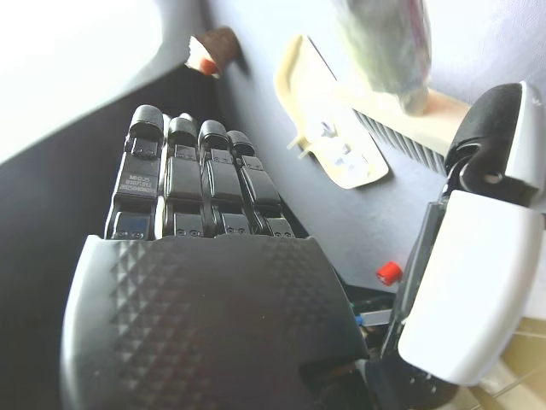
Q1. Is the gap between the camera and pixel (341, 55) smaller than 100mm? (yes/no)
A1. no

Q2. How far back from the lens is pixel (214, 39)? In mm, please. No need to be exact. Just the number.
A2. 389

Q3. How far is pixel (341, 55) located from pixel (214, 39)? In mm, please. No need to be exact. Just the number.
A3. 222

Q4. How far away from the viewer does pixel (231, 41) sit? In mm, please. No need to be exact. Just the number.
A4. 402

